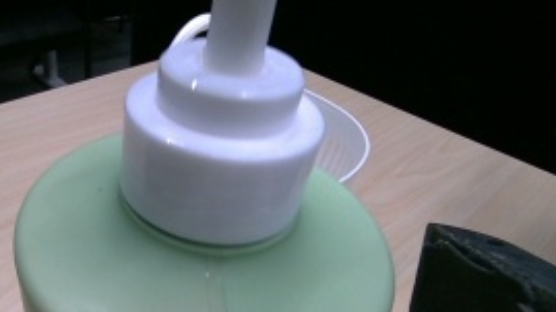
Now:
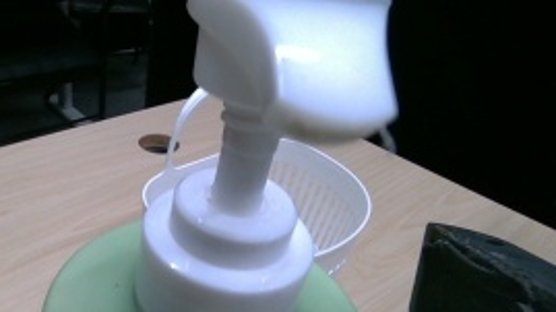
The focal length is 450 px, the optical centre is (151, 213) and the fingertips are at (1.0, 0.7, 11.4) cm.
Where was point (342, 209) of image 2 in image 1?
[339, 153]
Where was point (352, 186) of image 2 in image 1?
[350, 126]
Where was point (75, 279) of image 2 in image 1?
[53, 187]
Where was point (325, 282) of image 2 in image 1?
[333, 184]
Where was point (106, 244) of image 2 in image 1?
[88, 154]
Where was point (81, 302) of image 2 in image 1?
[62, 207]
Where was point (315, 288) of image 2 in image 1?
[323, 190]
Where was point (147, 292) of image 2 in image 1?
[135, 184]
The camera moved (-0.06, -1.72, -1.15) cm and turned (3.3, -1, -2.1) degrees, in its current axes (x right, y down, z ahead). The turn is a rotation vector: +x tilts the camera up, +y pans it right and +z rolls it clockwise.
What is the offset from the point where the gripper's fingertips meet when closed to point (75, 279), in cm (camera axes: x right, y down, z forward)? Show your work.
Match in image 1: (53, 187)
Lens distortion: small
Without the rotation = (53, 187) rotated by (-3.3, 1, 2.1) degrees = (62, 210)
Parallax in y = 210 - 279 = -69 px
Pixels from centre = 210 - 213 = -3 px
Depth = (focal length * move down - pixels from centre * move ahead) / parallax = (450 * (-1.72) - (-3) * (-1.15)) / (-69) = (-774 - 3.45) / (-69) = -777.45 / (-69) = 11.3 cm
Right of the camera = (x - centre x) * depth / focal length = (75 - 151) * 11.3 / 450 = -1.9 cm
Down from the camera = (y - centre y) * depth / focal length = (279 - 213) * 11.3 / 450 = 1.7 cm
From the fingertips = (right, down, depth) - fingertips = (-1.9, 1.7, 11.3) - (1.0, 0.7, 11.4) = (-2.9, 1.0, -0.1) cm
Between the fingers? maybe
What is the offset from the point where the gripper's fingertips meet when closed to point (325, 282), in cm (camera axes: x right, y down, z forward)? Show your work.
Match in image 1: (333, 184)
Lens distortion: small
Without the rotation = (333, 184) rotated by (-3.3, 1, 2.1) degrees = (342, 217)
Parallax in y = 217 - 282 = -65 px
Pixels from centre = 217 - 213 = 4 px
Depth = (focal length * move down - pixels from centre * move ahead) / parallax = (450 * (-1.72) - 4 * (-1.15)) / (-65) = (-774 - (-4.6)) / (-65) = -769.4 / (-65) = 11.8 cm
Right of the camera = (x - centre x) * depth / focal length = (325 - 151) * 11.8 / 450 = 4.6 cm
Down from the camera = (y - centre y) * depth / focal length = (282 - 213) * 11.8 / 450 = 1.8 cm
From the fingertips = (right, down, depth) - fingertips = (4.6, 1.8, 11.8) - (1.0, 0.7, 11.4) = (3.6, 1.1, 0.4) cm
Between the fingers? maybe
